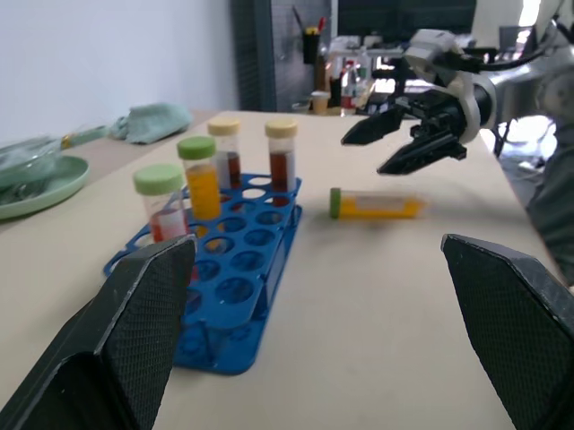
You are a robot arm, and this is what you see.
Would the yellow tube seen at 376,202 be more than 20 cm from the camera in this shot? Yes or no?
Yes
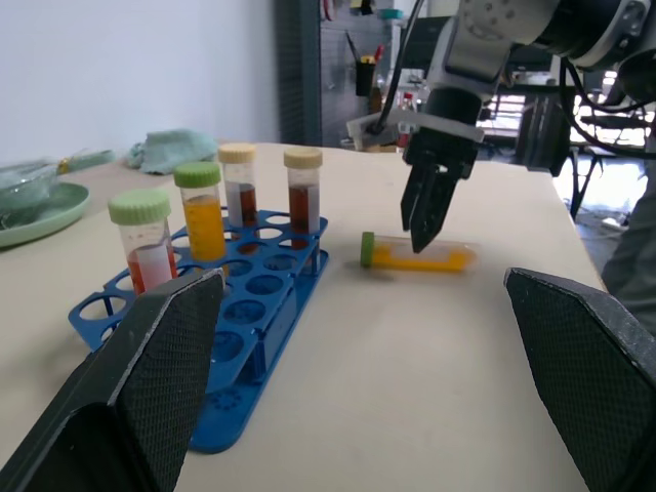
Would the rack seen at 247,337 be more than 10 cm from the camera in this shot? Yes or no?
Yes
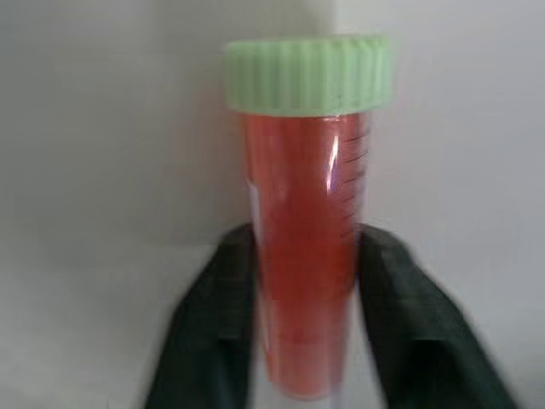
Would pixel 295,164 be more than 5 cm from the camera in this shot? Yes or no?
Yes
